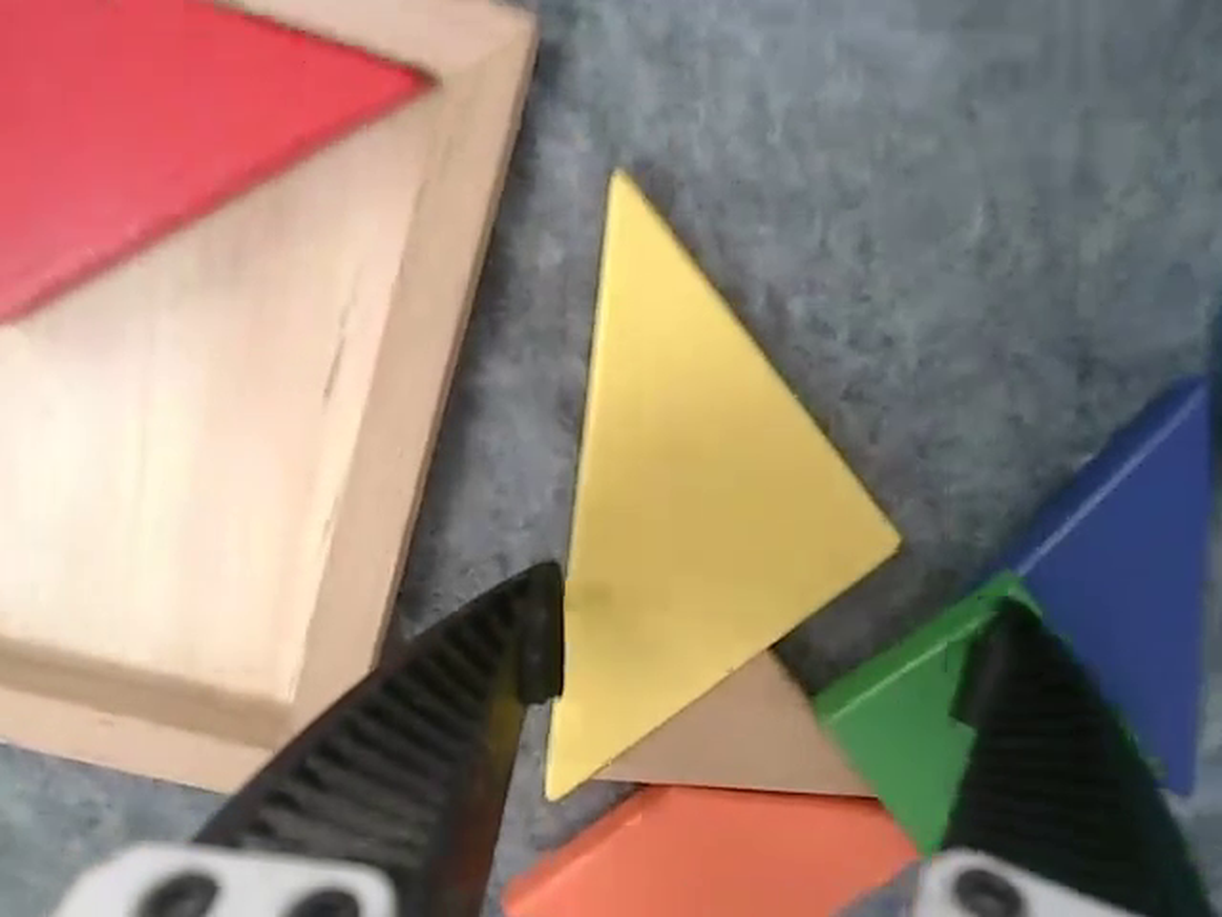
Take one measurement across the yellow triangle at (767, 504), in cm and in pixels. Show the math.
Physical span ≈ 4.6 cm
Edge pixels: (579, 484), (884, 518)
Apparent span = √((884 − 579)² + (518 − 484)²) = 307 px
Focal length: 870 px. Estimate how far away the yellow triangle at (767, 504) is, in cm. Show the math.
Distance = focal length × physical span ÷ apparent span = 870 × 4.6 ÷ 307 = 13.0 cm
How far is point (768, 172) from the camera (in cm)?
12.3
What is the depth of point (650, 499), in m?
0.13
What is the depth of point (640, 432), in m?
0.13
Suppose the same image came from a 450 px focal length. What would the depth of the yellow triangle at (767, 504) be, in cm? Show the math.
Distance = focal length × physical span ÷ apparent span = 450 × 4.6 ÷ 307 = 6.7 cm
